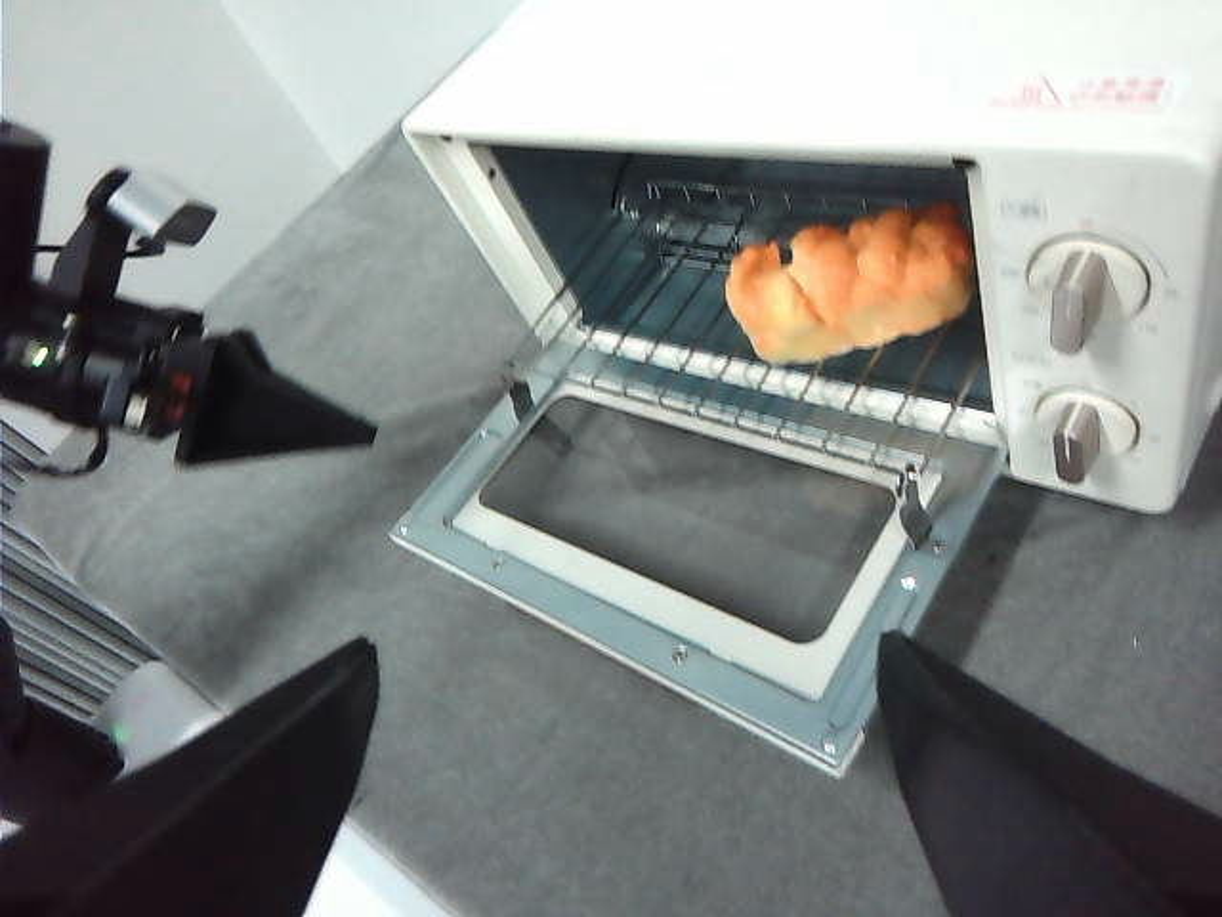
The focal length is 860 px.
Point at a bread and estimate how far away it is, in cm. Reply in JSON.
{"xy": [881, 281], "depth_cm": 36.3}
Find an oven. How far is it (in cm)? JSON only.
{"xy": [711, 511], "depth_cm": 47.8}
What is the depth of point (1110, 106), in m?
0.251
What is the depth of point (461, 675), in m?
0.473
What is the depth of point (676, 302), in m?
0.558
